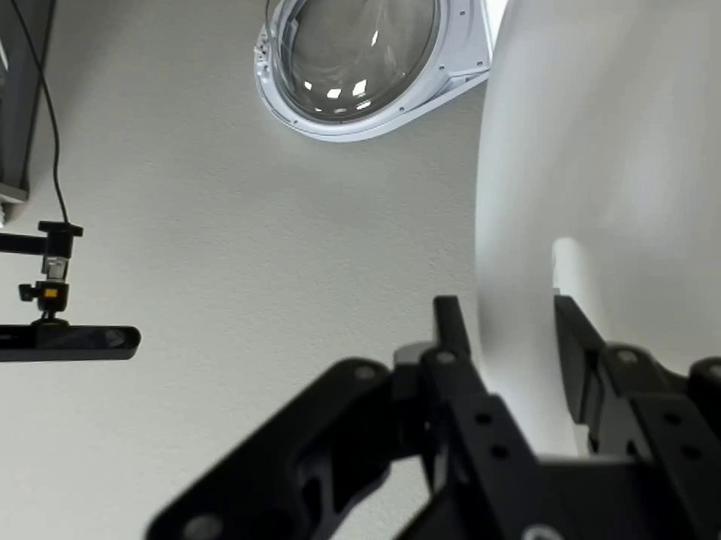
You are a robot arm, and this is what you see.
more remote of point column 314, row 411 and the wall located at column 217, row 419:
wall located at column 217, row 419
nearer the camera, point column 454, row 208 or point column 132, row 385:
point column 454, row 208
estimated depth of point column 408, row 66 (centimetres):
112.3
point column 132, row 385 to the wall located at column 217, row 419 straight line (centimetres):
24.5
true distance point column 408, row 66 to point column 454, row 208 (centimetres):
30.5
